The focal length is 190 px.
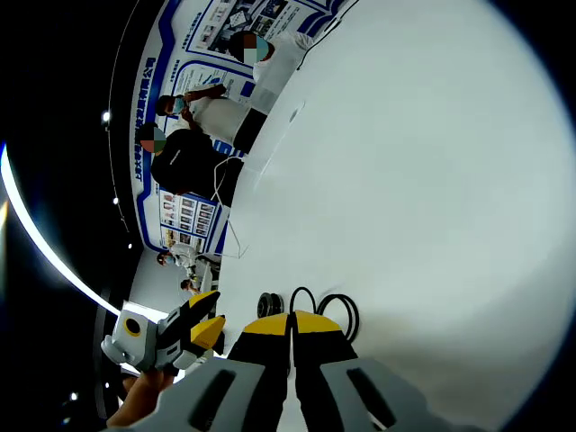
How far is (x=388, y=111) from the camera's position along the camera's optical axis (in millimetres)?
133

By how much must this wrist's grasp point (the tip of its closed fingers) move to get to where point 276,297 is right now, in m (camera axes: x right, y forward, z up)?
(-0.022, 0.089, -0.027)

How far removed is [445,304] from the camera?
63 millimetres

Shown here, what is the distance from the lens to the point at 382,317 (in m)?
0.096

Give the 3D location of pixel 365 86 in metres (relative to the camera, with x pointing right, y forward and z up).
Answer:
(0.088, 0.171, 0.161)

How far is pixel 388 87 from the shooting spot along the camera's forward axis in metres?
0.135

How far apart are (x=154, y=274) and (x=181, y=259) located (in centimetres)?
214.8

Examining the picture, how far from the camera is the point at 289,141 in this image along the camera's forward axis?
1.267 ft

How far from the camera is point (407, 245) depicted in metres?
0.096

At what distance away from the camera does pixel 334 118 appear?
8.87 inches

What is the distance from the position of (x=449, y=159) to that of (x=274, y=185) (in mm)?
339

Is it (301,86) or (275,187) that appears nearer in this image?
(275,187)

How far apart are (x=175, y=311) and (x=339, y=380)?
256mm

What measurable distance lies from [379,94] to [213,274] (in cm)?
226.7

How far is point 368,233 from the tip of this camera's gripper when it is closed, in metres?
0.074

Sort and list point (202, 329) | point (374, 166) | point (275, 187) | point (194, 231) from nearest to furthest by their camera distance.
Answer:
point (374, 166) → point (202, 329) → point (275, 187) → point (194, 231)

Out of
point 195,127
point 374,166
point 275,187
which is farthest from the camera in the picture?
point 195,127

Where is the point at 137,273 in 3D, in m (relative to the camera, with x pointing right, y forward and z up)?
(-3.409, 3.081, -1.106)

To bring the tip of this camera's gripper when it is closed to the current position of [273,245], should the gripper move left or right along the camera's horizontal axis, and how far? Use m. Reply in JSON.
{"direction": "left", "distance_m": 0.033}

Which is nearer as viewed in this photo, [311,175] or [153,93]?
[311,175]

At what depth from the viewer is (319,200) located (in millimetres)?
203

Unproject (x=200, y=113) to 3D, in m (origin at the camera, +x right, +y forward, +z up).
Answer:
(-0.674, 1.121, 0.805)

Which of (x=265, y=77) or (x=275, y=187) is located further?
(x=265, y=77)

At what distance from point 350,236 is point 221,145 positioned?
2.408m

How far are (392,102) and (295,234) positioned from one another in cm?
18.4

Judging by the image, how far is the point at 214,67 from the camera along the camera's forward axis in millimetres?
1372

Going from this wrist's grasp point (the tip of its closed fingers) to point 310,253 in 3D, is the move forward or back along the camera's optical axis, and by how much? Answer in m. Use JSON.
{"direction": "forward", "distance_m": 0.066}
